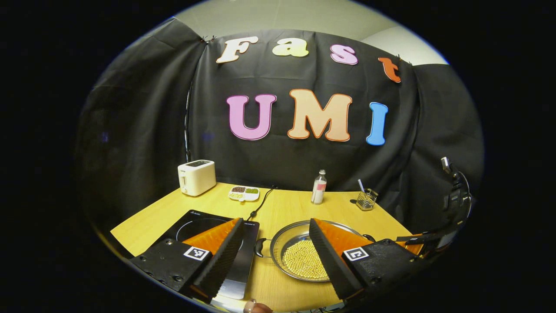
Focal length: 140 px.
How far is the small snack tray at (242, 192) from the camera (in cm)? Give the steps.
Real size ~ 16.0 cm
Edges: (228, 192), (259, 195)
Size in the image = sqrt((259 - 228)**2 + (195 - 192)**2) = 31 px
Distance from the camera = focal length * real size / size in the image = 140 * 16.0 / 31 = 72.3 cm
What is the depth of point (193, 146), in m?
0.866
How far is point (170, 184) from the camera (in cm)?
69.7
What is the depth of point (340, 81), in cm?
65.9
